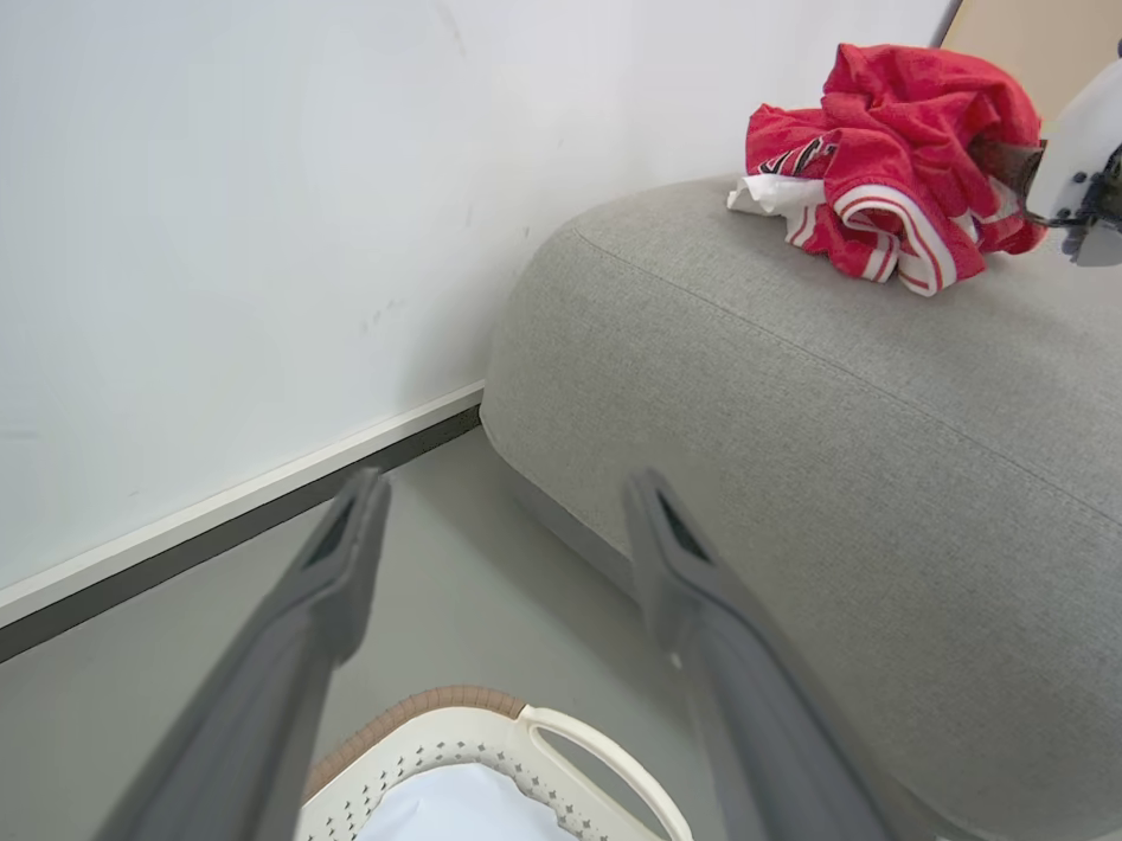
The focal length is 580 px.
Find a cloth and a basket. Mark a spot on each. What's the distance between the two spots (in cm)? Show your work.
Cloth: at (863, 169), depth ≈ 36.4 cm
Basket: at (462, 724), depth ≈ 34.8 cm
Offset across the image ≈ 43.1 cm
Depth offset = 36.4 − 34.8 = 1.6 cm
Straight-line distance = √(offset across the image² + depth offset²) = √(43.1² + 1.6²) = 43.1 cm
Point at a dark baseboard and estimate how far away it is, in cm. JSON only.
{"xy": [68, 614], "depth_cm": 47.0}
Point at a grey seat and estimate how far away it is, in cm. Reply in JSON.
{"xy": [968, 448], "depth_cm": 32.1}
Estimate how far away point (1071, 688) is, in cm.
30.0
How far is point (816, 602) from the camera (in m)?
0.383
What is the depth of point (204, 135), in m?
0.358
